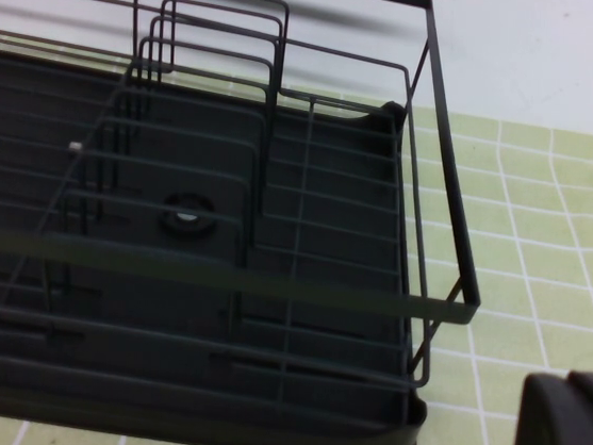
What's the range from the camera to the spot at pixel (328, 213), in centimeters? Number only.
50.5

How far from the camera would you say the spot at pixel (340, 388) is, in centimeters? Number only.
38.1

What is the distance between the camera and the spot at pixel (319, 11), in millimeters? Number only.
607

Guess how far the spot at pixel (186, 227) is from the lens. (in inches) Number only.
18.2

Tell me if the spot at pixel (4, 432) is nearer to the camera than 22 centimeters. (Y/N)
N

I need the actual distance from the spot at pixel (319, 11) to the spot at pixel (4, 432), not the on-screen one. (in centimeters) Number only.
44.2

